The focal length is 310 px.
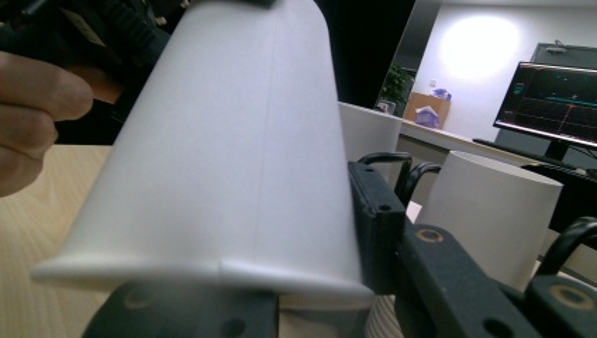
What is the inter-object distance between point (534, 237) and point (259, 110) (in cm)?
15.1

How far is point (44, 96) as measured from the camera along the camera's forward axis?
125 mm

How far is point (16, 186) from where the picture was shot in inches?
5.14

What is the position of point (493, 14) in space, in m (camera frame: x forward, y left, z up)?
(2.119, -1.366, 1.074)

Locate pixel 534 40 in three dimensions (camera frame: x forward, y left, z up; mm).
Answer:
(1963, -1528, 830)

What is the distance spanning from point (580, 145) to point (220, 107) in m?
2.03

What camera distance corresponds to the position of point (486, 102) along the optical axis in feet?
6.93

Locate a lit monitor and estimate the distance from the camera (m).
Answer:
(559,96), 1.599 m

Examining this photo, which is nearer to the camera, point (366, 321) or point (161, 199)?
point (161, 199)

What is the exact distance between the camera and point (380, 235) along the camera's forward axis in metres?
0.07

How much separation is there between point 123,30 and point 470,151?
1577 millimetres

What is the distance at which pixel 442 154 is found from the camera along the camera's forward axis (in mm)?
1532

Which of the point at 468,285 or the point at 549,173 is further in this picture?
the point at 549,173

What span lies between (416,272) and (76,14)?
156 mm

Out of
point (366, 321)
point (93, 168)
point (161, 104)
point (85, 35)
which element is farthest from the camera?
point (93, 168)

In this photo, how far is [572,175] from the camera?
0.77 m

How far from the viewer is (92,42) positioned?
0.455ft

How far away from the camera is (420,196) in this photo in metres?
1.61
